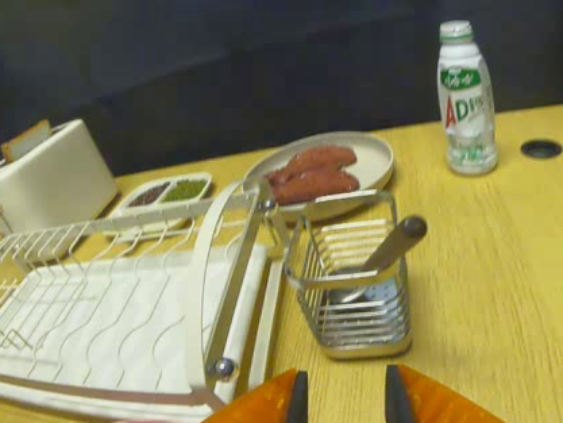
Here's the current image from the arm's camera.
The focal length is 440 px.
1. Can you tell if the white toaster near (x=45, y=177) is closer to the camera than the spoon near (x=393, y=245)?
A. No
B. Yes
A
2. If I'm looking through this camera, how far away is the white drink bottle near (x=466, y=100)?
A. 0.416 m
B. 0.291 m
A
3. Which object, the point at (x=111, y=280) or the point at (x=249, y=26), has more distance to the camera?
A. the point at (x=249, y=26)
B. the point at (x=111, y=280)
A
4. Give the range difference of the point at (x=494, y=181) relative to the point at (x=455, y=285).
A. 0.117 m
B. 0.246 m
A
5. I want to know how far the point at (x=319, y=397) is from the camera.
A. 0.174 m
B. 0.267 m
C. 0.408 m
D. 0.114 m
B
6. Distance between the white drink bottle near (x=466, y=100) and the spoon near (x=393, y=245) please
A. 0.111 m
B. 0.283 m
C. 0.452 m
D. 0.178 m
B
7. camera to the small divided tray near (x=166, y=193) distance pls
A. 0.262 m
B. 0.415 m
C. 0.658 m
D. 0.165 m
C
